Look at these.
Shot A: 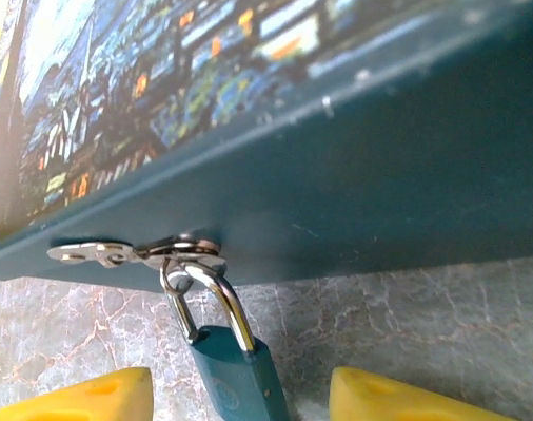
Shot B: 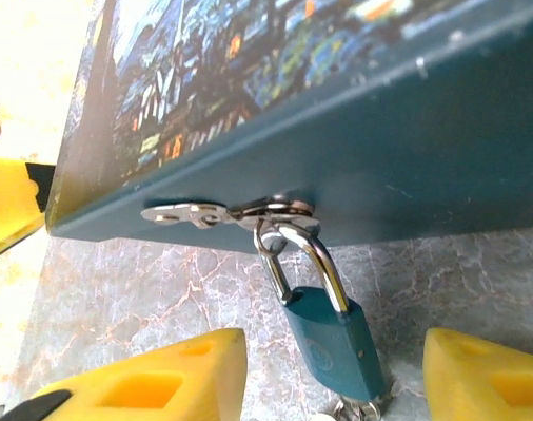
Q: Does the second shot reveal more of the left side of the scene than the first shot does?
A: yes
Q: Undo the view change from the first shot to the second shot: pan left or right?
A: right
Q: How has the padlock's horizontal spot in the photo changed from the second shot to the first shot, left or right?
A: left
